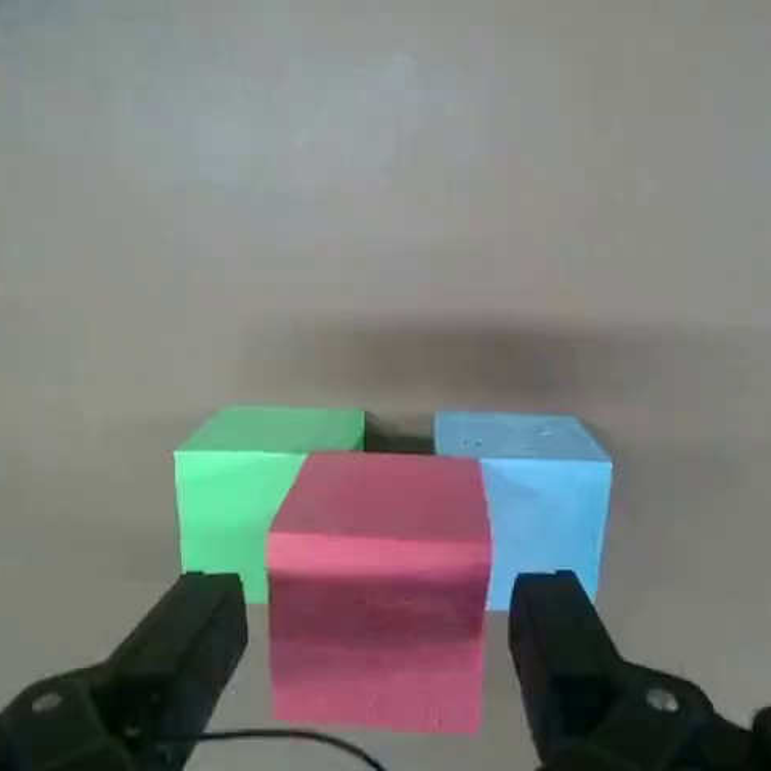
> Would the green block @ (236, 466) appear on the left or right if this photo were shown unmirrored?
left
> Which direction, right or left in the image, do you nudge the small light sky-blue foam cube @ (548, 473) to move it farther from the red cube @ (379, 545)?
right
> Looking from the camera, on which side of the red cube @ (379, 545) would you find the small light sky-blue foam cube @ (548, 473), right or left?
right
